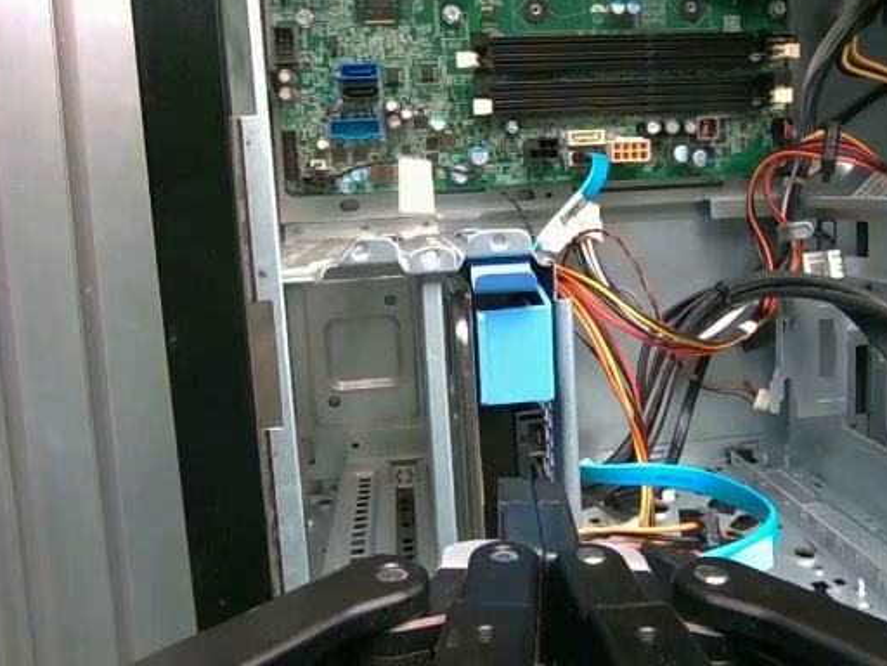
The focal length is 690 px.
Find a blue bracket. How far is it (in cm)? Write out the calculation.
Pixel: (513, 311)
Edges: (508, 259), (520, 403)
Apparent span = sqrt((520 - 508)**2 + (403 - 259)**2) = 144 px
Real span ~ 4.0 cm
Depth = focal length * real span / apparent span = 690 * 4.0 / 144 = 19.2 cm
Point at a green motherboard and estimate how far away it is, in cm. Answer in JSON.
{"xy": [484, 16], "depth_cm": 31.5}
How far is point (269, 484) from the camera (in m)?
0.169
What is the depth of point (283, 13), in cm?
30.6
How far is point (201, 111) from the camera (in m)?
0.155
